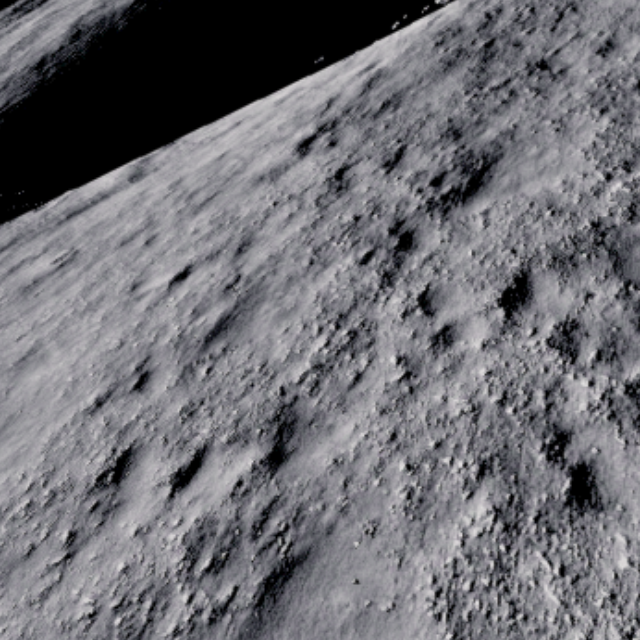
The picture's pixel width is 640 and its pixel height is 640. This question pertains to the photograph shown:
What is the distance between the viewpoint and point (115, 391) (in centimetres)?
858

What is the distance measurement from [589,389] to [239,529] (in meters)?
3.54

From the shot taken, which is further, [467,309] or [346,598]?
[467,309]

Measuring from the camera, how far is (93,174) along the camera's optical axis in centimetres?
6819

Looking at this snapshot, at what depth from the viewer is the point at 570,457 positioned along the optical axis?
16.6ft

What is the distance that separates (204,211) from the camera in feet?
38.0

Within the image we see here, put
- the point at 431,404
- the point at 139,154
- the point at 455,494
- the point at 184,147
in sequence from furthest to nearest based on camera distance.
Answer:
the point at 139,154 → the point at 184,147 → the point at 431,404 → the point at 455,494

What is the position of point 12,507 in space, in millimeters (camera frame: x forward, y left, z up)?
(7824, 3767, -2231)

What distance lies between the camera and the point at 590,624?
4.26 meters

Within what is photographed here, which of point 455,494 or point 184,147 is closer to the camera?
point 455,494

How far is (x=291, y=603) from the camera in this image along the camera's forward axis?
5.34m

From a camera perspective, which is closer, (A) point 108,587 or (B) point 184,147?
(A) point 108,587

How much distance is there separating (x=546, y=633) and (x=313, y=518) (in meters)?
2.19

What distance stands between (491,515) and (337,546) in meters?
1.37

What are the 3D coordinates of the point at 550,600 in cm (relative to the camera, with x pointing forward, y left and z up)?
(446, -164, -195)

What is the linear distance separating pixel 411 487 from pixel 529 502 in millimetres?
1043

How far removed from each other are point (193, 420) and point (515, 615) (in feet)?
13.9

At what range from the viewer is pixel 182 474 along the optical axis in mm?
6918

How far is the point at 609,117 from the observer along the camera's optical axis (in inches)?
314

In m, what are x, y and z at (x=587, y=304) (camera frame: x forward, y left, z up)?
(6.00, -2.75, 0.19)

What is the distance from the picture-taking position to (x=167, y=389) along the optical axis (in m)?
8.10

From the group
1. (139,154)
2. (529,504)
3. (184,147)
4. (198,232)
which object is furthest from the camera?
(139,154)

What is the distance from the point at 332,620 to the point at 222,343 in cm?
406
